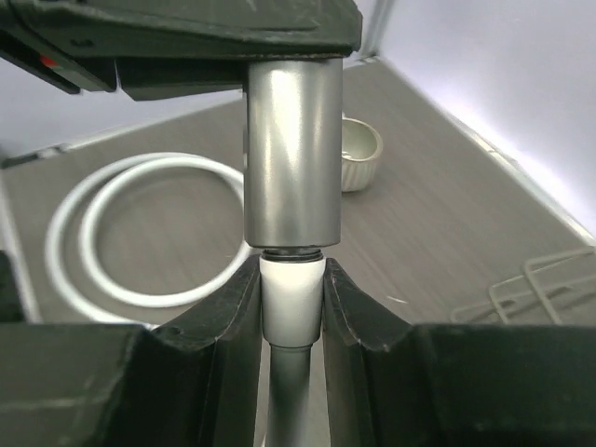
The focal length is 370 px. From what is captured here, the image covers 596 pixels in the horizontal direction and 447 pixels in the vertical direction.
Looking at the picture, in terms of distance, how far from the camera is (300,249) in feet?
0.371

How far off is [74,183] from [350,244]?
387 millimetres

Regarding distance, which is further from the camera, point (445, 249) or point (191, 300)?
point (445, 249)

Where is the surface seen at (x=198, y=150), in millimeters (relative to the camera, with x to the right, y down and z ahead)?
(-154, -111, 558)

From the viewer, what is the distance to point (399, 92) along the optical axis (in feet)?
2.330

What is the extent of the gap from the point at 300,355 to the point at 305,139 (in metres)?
0.069

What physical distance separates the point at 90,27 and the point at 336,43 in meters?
0.060

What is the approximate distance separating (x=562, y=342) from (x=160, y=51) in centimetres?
10.1

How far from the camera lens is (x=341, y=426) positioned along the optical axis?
0.252ft

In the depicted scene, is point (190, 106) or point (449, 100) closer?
point (190, 106)

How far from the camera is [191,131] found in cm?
57.7

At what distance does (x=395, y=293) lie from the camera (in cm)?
46.5

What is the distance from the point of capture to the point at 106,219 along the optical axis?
18.55 inches

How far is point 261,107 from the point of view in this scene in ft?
0.348

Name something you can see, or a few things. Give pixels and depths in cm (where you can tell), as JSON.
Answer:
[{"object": "table", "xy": [140, 233], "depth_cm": 46.6}, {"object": "small ribbed cup", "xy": [359, 153]}]

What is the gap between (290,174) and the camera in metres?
0.107

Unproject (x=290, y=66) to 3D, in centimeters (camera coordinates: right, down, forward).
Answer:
(-0.3, -4.4, 10.3)

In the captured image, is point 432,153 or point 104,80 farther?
point 432,153
